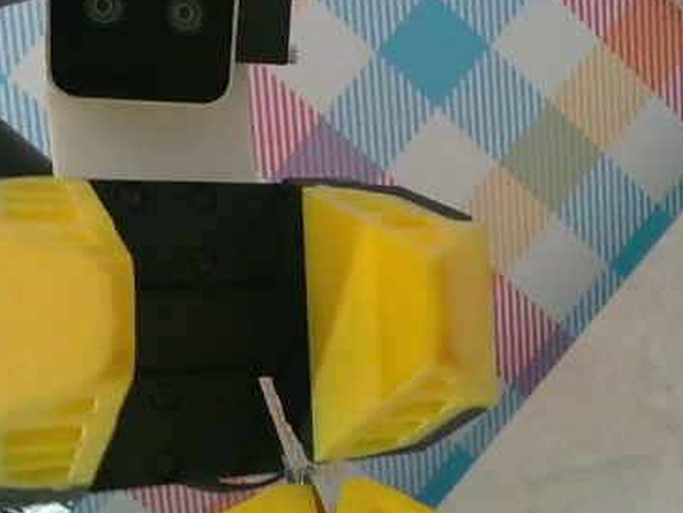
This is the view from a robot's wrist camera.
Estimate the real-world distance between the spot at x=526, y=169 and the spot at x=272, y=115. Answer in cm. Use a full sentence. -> distance from the spot at x=526, y=169 to the spot at x=272, y=115 is roughly 28.0 cm
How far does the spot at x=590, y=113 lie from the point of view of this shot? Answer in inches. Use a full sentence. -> The camera sees the spot at x=590, y=113 at a depth of 31.8 in.
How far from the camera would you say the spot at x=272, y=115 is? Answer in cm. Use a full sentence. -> The camera is separated from the spot at x=272, y=115 by 75.0 cm.
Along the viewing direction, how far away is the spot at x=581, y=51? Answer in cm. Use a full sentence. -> Measured from the camera, the spot at x=581, y=51 is 79.7 cm away.
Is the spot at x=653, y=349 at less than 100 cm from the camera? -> Yes
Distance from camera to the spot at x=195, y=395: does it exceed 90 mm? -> Yes
